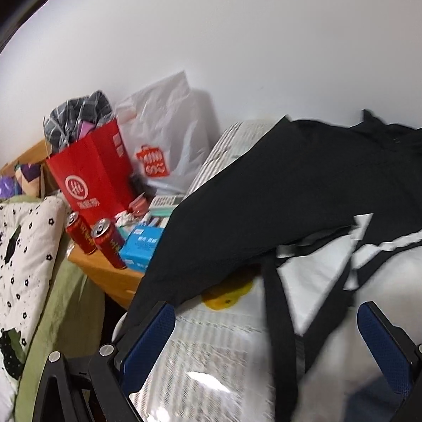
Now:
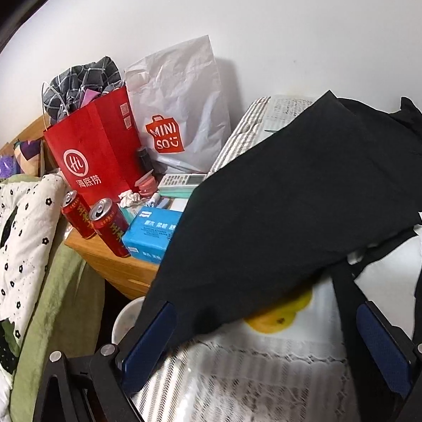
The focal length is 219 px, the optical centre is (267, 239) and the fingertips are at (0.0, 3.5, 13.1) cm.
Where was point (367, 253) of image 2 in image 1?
[299, 250]
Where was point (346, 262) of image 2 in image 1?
[275, 256]
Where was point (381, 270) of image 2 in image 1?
[305, 262]
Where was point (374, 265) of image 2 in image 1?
[300, 258]
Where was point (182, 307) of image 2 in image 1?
[160, 295]
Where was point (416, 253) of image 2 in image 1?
[344, 248]
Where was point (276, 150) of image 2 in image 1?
[236, 173]
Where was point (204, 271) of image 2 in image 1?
[176, 267]
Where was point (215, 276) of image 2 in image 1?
[183, 270]
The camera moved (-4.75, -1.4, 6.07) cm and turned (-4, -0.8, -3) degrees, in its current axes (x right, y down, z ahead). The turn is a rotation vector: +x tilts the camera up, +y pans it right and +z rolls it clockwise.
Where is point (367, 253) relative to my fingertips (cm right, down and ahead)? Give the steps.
Same point in image 1: (299, 250)
Lens distortion: too large to triangulate
Depth ≈ 16.6 cm
Right of the camera ≈ 8.2 cm
Down from the camera ≈ 1.2 cm
Offset = (right, down, depth) − fingertips = (8.2, 1.2, 16.6) − (0.0, 3.5, 13.1) = (8.2, -2.3, 3.5) cm
Between the fingers? no
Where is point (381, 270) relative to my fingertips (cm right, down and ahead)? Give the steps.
Same point in image 1: (305, 262)
Lens distortion: too large to triangulate
Depth ≈ 15.0 cm
Right of the camera ≈ 8.7 cm
Down from the camera ≈ 2.4 cm
Offset = (right, down, depth) − fingertips = (8.7, 2.4, 15.0) − (0.0, 3.5, 13.1) = (8.7, -1.1, 1.9) cm
Between the fingers? no
